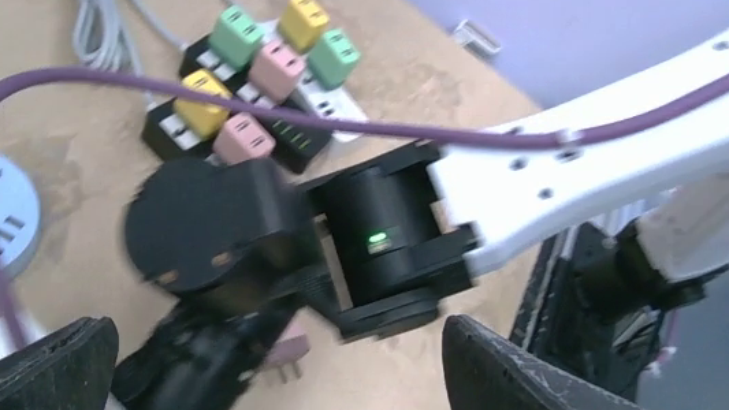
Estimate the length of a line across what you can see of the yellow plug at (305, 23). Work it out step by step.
True span ≈ 4.5 cm
Edges: (286, 8), (320, 36)
Span in the image = √((320 − 286)² + (36 − 8)²) = 44 px
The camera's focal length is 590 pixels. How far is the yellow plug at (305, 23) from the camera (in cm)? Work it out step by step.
Distance from the camera = focal length × true span ÷ span in the image = 590 × 4.5 ÷ 44 = 60.3 cm
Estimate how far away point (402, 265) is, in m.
0.271
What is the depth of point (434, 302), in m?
0.276
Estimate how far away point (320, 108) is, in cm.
58.5
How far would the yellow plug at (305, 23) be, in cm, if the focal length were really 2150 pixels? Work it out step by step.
Distance from the camera = focal length × true span ÷ span in the image = 2150 × 4.5 ÷ 44 = 219.9 cm
